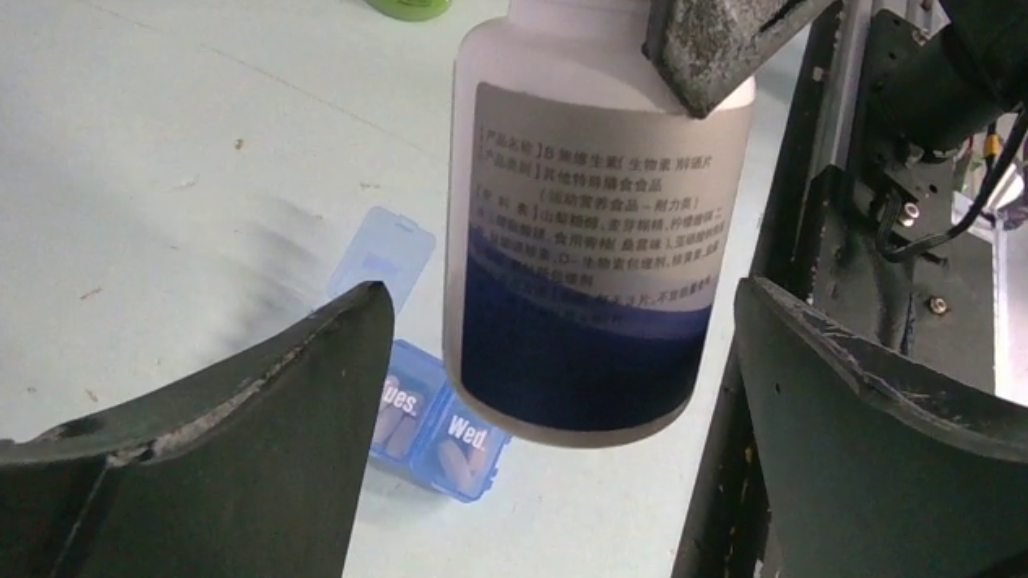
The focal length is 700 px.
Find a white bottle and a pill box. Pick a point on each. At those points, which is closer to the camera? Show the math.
White bottle: pixel (595, 177), depth: about 9.9 cm
Pill box: pixel (436, 445), depth: about 24.5 cm
Comparison: 9.9 < 24.5
Closer: white bottle
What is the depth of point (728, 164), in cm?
10.4
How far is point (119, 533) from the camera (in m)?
0.060
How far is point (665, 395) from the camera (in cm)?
11.4
